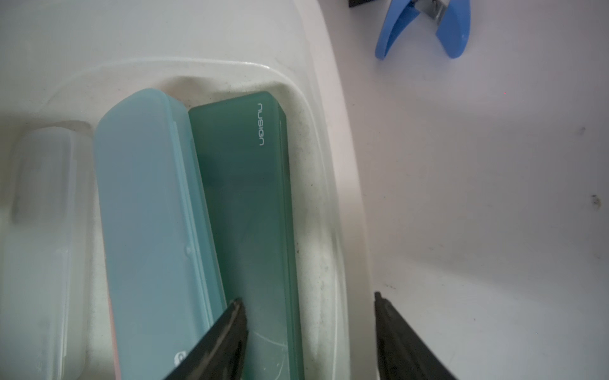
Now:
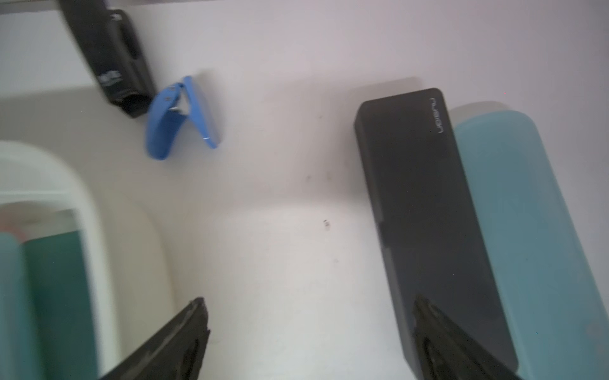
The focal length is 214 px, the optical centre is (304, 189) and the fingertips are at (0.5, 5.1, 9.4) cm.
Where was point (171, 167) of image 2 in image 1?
[385, 70]
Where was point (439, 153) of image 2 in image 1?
out of view
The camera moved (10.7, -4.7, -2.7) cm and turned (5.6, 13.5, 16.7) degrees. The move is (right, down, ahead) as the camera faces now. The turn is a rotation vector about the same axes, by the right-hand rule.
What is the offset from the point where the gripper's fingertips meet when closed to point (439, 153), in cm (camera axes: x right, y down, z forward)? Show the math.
Match in image 1: out of view, so can't triangulate
Estimated depth ≈ 16.8 cm
Right of the camera ≈ 10.6 cm
Down from the camera ≈ -2.6 cm
From the fingertips = (right, down, depth) - fingertips = (10.6, -2.6, 16.8) - (0.5, 5.1, 9.4) = (10.1, -7.7, 7.4) cm
Between the fingers? no
